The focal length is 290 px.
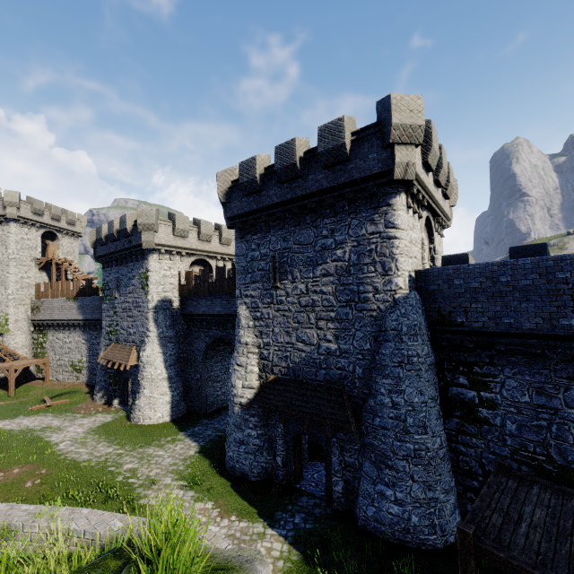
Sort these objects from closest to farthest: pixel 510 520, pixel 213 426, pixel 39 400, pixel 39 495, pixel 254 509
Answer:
1. pixel 510 520
2. pixel 254 509
3. pixel 39 495
4. pixel 213 426
5. pixel 39 400

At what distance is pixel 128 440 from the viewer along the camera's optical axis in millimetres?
19828

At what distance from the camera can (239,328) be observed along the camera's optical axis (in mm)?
16734

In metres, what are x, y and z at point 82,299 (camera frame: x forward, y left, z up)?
(33.25, 23.74, -1.40)

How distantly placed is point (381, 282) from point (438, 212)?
7.20m

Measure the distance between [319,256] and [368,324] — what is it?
12.9ft

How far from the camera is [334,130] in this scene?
1234 cm

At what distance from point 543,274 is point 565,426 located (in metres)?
5.06

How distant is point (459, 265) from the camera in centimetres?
1138

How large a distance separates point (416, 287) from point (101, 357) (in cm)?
2785

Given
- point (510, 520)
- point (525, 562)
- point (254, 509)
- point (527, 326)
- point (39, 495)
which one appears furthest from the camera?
point (39, 495)

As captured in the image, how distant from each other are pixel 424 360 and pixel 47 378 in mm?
40912

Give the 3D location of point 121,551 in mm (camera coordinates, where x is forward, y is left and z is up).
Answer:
(4590, 2646, -4224)

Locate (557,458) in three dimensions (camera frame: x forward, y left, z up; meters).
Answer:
(9.63, -9.08, -5.76)

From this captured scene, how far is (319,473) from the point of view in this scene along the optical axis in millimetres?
15430

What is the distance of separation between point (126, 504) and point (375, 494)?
11390 mm

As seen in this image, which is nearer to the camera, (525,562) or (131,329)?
(525,562)

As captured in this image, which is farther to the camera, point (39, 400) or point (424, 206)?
point (39, 400)

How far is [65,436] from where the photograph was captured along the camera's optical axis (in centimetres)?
2083

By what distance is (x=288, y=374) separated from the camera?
14.8 m

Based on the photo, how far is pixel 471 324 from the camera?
11.1 m

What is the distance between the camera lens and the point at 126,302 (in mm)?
25859

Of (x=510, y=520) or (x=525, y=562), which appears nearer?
(x=525, y=562)
